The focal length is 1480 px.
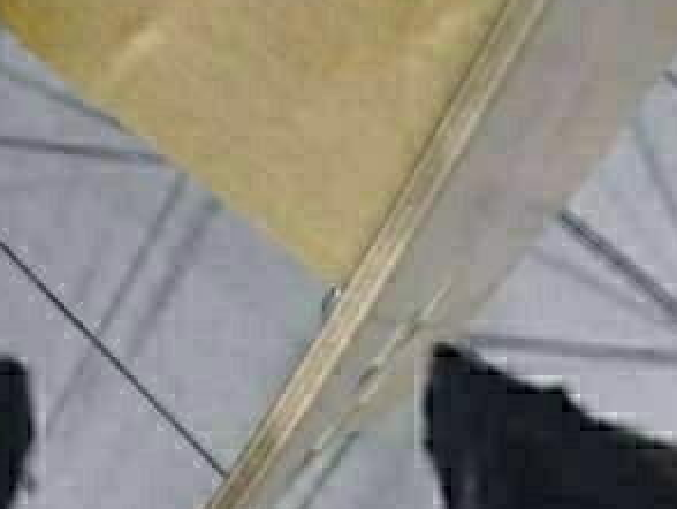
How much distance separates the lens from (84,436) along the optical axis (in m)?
1.538

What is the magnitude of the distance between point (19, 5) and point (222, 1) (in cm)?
14.9

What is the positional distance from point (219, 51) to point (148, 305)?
2.084 ft

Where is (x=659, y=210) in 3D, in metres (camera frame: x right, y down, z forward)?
(0.246, -0.034, 1.158)

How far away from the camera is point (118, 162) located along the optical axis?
144.4 cm

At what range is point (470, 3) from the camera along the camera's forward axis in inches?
30.83

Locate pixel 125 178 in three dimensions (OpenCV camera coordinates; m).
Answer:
(-0.206, -0.074, 1.440)

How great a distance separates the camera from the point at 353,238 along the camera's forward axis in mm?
838

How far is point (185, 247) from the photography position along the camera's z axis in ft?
4.648

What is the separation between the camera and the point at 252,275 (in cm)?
138.0

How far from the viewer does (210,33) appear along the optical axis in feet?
2.793

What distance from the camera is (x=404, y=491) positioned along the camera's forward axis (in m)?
1.332

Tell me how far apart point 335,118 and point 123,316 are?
687 mm

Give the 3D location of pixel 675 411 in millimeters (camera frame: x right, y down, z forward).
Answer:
(265, 123, 1179)

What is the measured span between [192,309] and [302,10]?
0.640 m

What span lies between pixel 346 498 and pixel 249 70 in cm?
61.8

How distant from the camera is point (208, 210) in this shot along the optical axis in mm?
1391

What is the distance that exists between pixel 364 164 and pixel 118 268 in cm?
67.5
